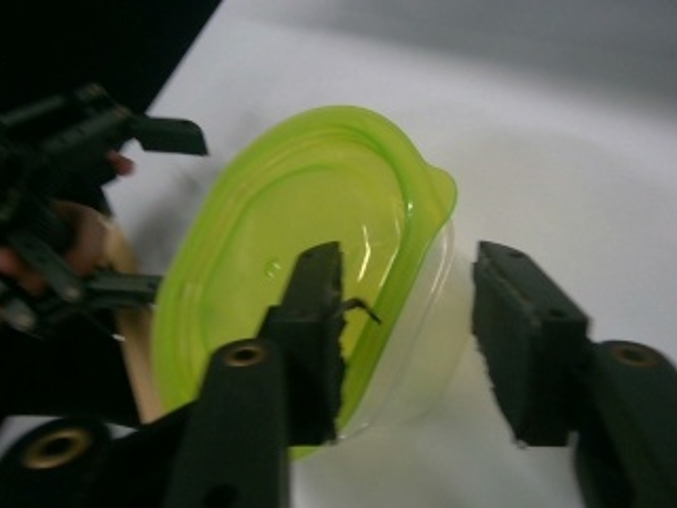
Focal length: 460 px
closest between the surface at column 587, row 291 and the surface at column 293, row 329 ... surface at column 293, row 329
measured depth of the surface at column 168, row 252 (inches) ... 12.0
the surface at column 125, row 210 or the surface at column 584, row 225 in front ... surface at column 584, row 225
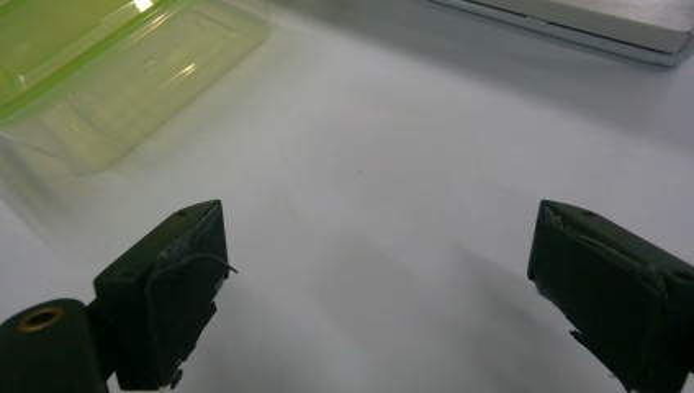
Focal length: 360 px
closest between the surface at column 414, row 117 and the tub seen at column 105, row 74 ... surface at column 414, row 117
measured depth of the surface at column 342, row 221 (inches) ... 5.4
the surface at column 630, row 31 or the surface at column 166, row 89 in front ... surface at column 630, row 31
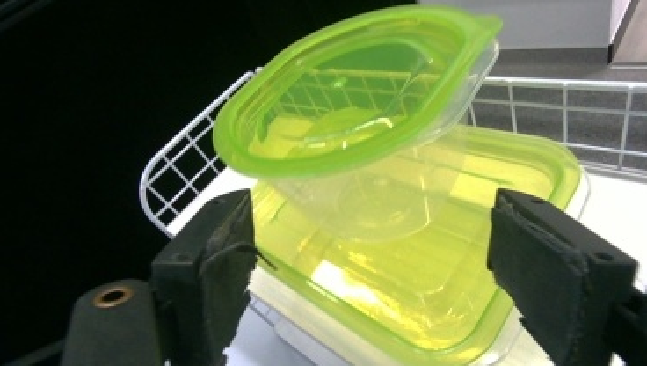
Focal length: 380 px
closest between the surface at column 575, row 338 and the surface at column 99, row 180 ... surface at column 575, row 338
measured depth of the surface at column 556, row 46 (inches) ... 58.6
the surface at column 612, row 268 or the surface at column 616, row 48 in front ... surface at column 612, row 268
